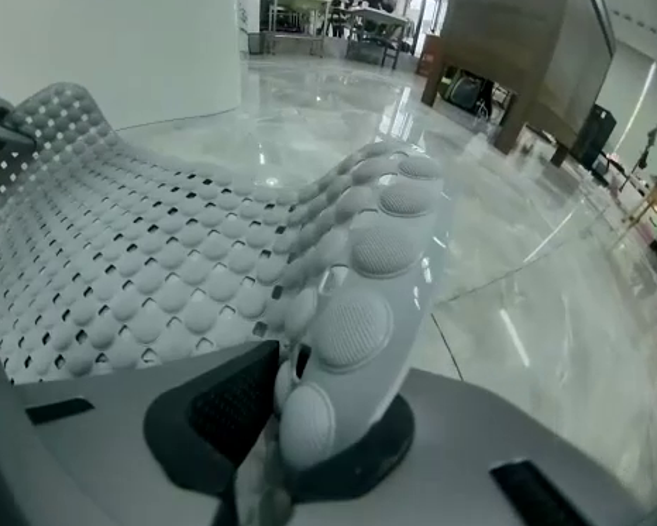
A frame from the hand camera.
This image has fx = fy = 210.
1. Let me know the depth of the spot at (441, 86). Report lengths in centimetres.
95.0 cm.
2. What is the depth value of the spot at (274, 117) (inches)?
14.3 in.
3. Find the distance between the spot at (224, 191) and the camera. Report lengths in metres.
0.199 m.
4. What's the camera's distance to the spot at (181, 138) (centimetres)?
26.9 cm.
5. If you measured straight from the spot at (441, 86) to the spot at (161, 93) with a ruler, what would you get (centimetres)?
138.9 cm.
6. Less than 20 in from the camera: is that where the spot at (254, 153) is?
Yep.
